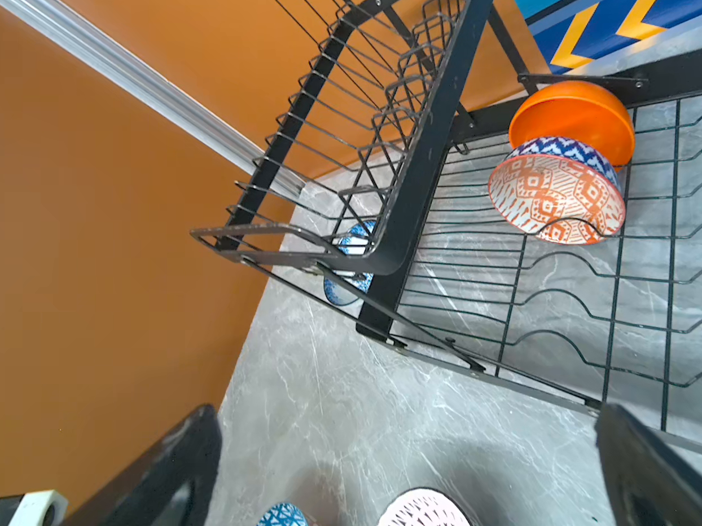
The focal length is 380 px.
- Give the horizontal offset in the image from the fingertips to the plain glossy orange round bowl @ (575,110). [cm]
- 16.2 cm to the right
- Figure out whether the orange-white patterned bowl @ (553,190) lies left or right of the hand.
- right
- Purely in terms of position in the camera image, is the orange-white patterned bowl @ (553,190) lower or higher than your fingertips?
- higher
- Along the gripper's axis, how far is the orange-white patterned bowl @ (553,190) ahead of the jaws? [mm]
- 289 mm
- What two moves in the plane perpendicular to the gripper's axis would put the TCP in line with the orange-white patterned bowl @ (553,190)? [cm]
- 15.3 cm to the right / 7.2 cm down
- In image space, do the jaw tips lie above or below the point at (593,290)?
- below
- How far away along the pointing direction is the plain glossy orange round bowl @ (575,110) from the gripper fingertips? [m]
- 0.292 m
